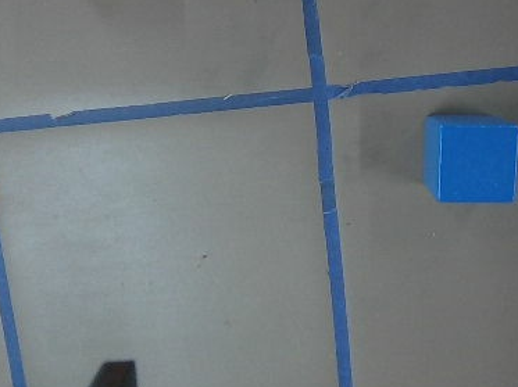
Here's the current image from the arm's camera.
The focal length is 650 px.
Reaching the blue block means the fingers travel 103 millimetres right, 23 millimetres up and 240 millimetres forward.
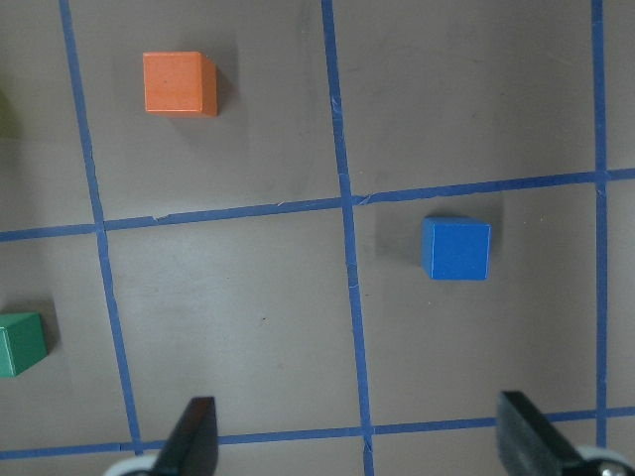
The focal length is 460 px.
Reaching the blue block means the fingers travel 103 millimetres right, 27 millimetres up and 238 millimetres forward.
